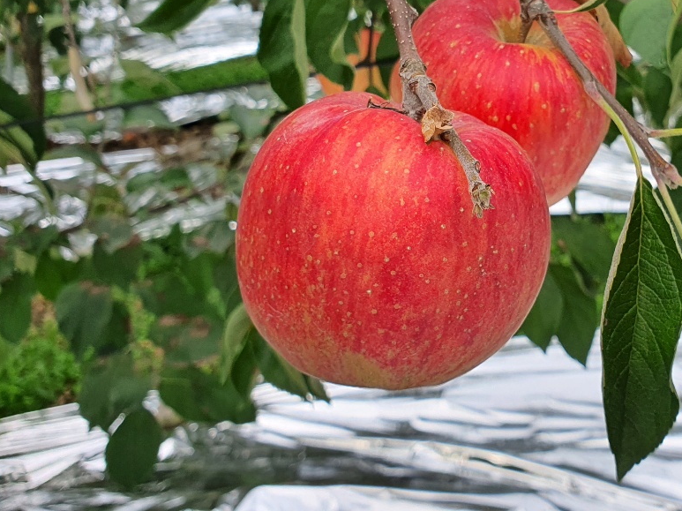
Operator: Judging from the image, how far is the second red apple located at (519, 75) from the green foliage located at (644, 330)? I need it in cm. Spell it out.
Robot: ten centimetres
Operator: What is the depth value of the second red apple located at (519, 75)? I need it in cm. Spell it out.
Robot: forty-four centimetres
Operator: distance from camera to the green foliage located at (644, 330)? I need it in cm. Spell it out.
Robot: forty centimetres
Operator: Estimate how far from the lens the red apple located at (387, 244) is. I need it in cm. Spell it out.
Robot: thirty-seven centimetres
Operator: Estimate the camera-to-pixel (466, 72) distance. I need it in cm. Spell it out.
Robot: forty-four centimetres
